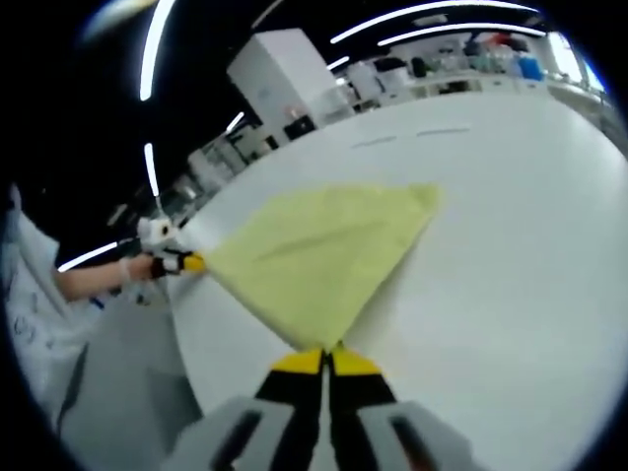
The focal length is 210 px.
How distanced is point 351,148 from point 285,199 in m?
0.232

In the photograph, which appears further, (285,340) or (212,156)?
(212,156)

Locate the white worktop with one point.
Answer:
[511,255]

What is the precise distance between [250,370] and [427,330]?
0.151m

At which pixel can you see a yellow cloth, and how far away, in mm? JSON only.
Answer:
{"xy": [318, 255], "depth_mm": 208}

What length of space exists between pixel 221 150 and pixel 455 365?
21.140 ft

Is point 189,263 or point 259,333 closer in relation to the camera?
point 259,333

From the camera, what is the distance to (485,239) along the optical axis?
5.01 inches

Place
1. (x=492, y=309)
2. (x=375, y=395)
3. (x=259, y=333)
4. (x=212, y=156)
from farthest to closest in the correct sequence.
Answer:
1. (x=212, y=156)
2. (x=259, y=333)
3. (x=492, y=309)
4. (x=375, y=395)

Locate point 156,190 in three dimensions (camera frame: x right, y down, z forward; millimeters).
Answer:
(-4235, -1313, 4293)

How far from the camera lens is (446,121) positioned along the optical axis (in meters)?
0.364

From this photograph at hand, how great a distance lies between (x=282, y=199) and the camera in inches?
17.31

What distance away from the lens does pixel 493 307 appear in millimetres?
89

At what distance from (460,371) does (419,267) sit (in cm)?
8.9

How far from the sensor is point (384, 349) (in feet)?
0.376

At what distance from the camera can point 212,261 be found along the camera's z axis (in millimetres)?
393

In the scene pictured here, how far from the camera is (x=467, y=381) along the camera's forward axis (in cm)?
6.8

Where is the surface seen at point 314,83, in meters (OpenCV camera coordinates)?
(-0.028, -2.302, 2.493)

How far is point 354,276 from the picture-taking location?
162 millimetres
